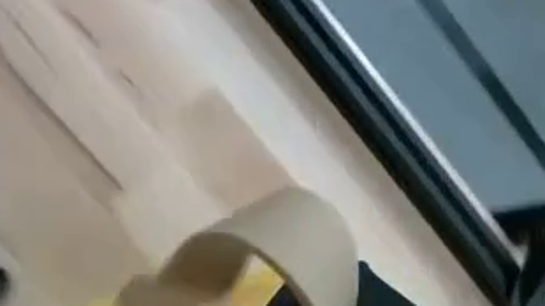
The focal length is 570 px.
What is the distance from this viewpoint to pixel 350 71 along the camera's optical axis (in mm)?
328

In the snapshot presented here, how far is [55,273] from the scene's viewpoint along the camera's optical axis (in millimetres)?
252

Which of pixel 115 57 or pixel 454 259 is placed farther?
pixel 454 259

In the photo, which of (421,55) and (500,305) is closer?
(500,305)

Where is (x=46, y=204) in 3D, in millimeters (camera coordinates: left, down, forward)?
(102, 24, 260)

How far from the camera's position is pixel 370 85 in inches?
13.01

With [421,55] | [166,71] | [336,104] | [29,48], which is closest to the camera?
[29,48]

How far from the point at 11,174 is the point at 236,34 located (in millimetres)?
141

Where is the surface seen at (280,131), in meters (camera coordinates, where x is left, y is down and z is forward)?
(-0.005, -0.012, 0.320)

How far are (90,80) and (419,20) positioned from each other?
4.944 feet

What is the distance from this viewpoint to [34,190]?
25.9 cm

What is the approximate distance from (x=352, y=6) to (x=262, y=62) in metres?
1.305

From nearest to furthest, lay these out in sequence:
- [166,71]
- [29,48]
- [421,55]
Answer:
[29,48], [166,71], [421,55]

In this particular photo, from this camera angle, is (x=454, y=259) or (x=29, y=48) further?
(x=454, y=259)

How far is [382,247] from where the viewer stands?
325 mm

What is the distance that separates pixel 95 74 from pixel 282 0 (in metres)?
0.109

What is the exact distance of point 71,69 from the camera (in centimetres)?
28.2

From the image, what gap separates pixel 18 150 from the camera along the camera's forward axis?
0.262 meters

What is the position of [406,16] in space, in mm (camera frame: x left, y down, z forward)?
(-384, -385, 1644)

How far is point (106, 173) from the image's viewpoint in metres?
0.274

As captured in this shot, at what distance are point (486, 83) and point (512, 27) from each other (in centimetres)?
24.0

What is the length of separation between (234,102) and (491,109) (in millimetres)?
1524

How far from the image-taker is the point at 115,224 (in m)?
0.269
